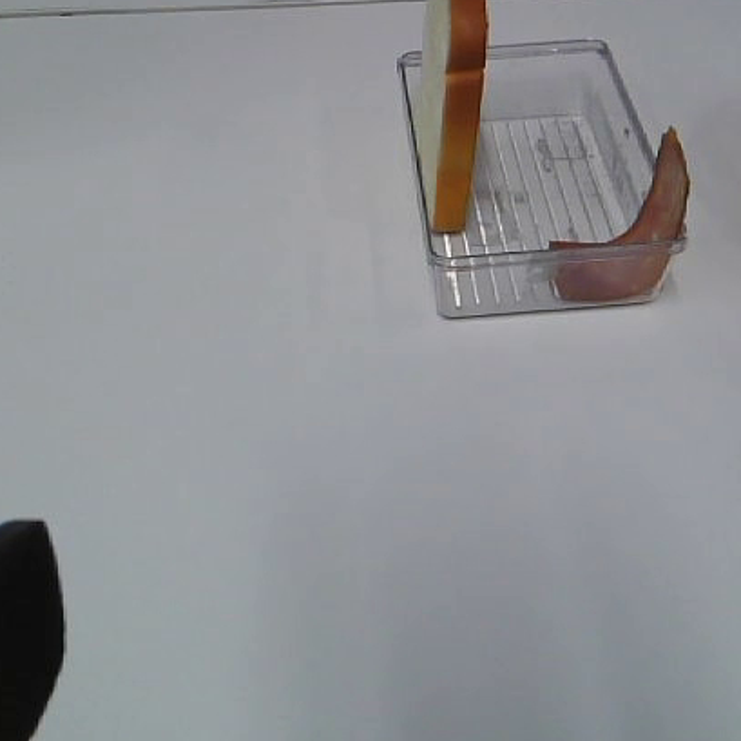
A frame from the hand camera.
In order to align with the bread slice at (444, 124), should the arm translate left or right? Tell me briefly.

Pretty sure it's right.

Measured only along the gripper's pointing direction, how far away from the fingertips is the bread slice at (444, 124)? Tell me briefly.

Approximately 379 mm.

